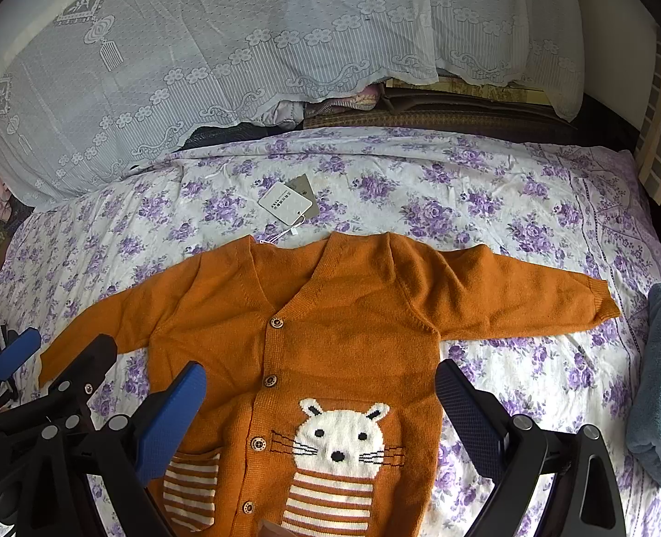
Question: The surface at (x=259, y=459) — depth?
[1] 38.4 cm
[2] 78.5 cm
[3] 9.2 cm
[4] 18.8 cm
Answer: [4]

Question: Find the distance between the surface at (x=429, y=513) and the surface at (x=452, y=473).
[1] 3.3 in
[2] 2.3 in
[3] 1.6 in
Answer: [3]

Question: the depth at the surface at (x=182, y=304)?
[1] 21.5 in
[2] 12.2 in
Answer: [2]

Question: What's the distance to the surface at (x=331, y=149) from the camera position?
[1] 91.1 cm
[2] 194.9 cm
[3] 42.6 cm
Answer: [3]

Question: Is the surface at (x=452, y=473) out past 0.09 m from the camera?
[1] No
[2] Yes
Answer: [2]

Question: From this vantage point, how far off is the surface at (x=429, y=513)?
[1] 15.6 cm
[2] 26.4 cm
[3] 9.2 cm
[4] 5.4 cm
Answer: [1]

